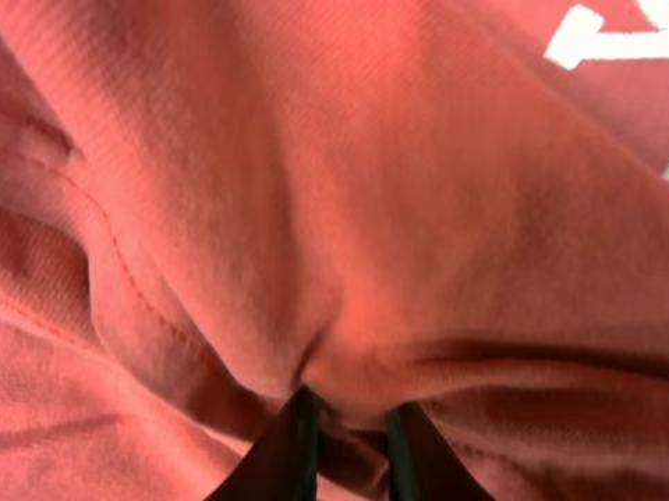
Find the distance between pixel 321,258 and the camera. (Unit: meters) Approx. 0.093 meters.
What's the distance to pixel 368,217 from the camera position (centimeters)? Approx. 9.1 centimeters.
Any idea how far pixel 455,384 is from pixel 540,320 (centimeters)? Approx. 2.2 centimeters.
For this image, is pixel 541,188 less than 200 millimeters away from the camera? Yep.
